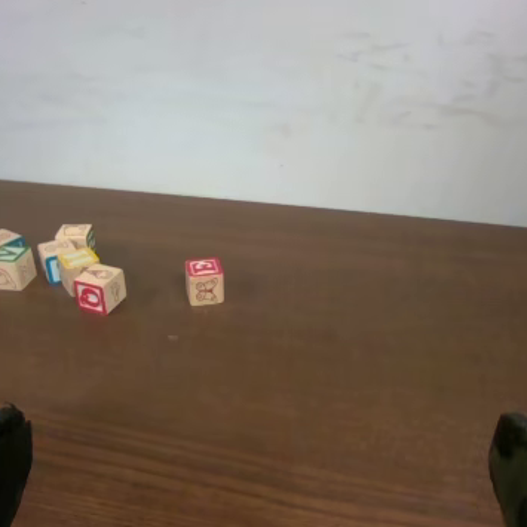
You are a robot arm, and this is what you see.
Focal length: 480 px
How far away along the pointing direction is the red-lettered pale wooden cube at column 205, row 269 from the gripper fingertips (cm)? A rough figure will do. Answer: 31
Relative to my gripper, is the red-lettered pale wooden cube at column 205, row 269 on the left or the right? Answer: left
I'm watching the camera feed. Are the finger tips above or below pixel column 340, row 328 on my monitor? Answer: below
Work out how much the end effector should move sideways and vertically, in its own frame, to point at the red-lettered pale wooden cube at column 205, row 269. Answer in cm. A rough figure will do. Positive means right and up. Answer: [-5, -11]
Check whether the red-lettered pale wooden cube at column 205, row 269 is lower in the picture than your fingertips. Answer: no
